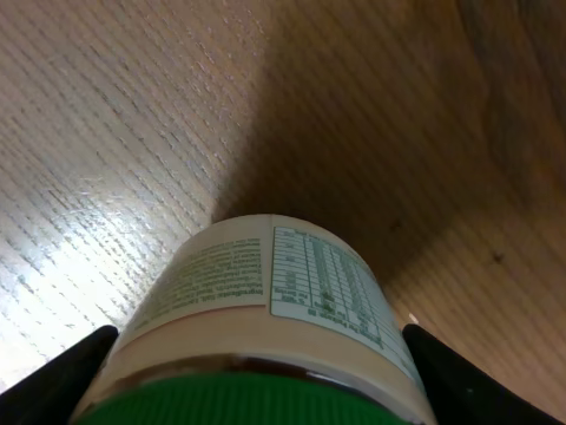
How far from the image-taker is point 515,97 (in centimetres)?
12.1

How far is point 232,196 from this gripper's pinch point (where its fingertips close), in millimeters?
51

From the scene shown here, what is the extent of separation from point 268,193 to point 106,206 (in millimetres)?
55

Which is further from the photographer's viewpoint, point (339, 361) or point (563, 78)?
point (563, 78)

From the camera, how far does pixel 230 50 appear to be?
11.3 cm

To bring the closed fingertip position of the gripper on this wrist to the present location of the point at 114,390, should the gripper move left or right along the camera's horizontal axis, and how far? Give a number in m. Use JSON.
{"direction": "left", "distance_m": 0.017}

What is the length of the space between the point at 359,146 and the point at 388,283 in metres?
0.05

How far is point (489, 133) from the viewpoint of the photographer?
124mm

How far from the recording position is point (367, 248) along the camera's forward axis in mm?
134

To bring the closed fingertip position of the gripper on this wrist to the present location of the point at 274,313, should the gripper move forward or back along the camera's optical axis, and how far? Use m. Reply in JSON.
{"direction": "back", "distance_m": 0.030}

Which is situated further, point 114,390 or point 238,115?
point 238,115

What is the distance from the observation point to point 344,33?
0.371ft

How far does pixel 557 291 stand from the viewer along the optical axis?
0.467ft

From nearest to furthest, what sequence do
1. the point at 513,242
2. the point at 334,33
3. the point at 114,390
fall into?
the point at 114,390 < the point at 334,33 < the point at 513,242

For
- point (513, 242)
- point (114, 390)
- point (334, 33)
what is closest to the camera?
point (114, 390)

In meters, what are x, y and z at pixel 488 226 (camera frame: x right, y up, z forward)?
(0.068, -0.005, 0.133)

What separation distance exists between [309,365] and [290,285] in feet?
0.06

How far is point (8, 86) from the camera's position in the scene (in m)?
0.11

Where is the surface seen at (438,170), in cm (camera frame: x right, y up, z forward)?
(4.9, 1.3, 12.7)

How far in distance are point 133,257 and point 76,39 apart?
7.3cm

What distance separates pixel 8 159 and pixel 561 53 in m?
0.17

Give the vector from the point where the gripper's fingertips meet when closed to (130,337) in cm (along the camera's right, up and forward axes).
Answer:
(-1.9, 1.1, -2.6)

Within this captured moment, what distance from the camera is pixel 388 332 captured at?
77 mm

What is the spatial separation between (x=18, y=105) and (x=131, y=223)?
0.05m

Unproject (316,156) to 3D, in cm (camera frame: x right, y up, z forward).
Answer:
(1.0, 1.8, 12.4)

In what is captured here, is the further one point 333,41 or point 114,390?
point 333,41

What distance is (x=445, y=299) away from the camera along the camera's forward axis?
0.14m
